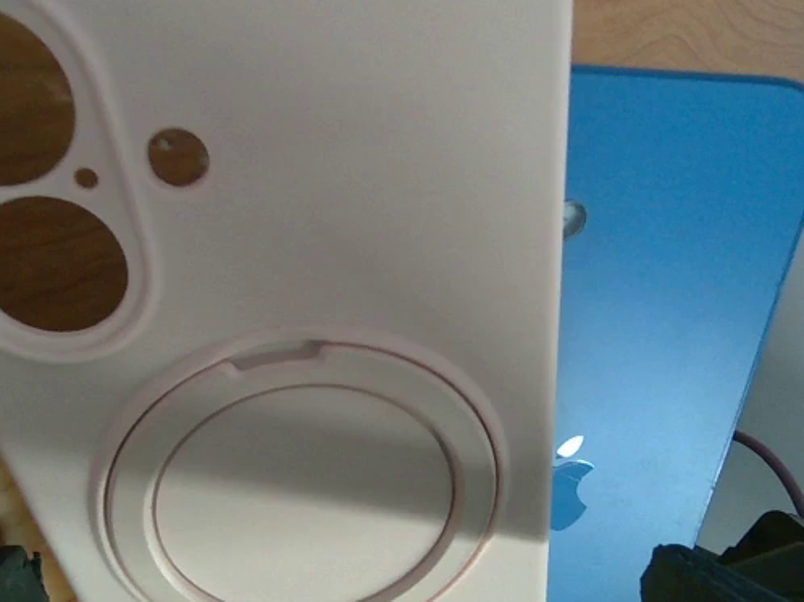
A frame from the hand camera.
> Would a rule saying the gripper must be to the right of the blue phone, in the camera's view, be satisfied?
no
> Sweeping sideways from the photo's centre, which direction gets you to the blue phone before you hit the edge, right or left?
right
